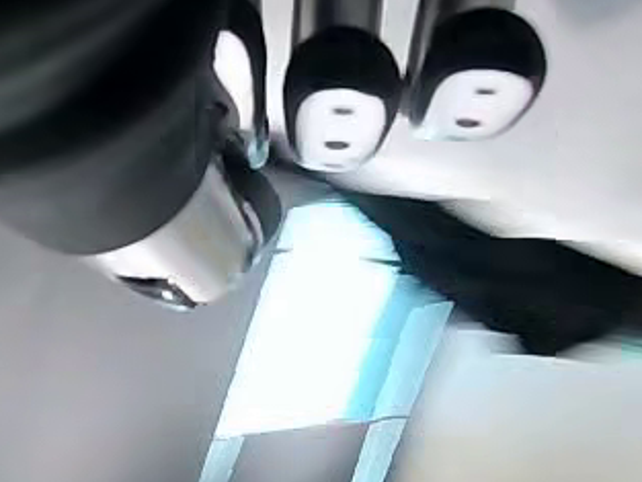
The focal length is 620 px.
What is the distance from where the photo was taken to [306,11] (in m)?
0.121

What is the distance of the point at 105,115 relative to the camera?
6.3 centimetres

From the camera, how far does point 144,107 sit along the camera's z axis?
6.5cm

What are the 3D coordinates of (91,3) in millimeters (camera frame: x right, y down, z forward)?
(-20, -21, 54)

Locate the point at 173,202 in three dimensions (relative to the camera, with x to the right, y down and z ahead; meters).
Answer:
(-0.021, -0.005, 0.085)

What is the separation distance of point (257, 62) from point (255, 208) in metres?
0.030

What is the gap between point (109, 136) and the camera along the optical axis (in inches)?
2.53

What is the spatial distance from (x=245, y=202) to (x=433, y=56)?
0.044 meters

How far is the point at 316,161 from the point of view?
126mm

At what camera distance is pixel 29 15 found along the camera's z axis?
51mm

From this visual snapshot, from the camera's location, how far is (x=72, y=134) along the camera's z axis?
0.062 meters

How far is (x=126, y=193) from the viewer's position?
7.7 centimetres

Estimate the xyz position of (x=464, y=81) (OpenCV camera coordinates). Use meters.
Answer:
(0.026, -0.029, 0.114)

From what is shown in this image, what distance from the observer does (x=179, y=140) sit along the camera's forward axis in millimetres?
75
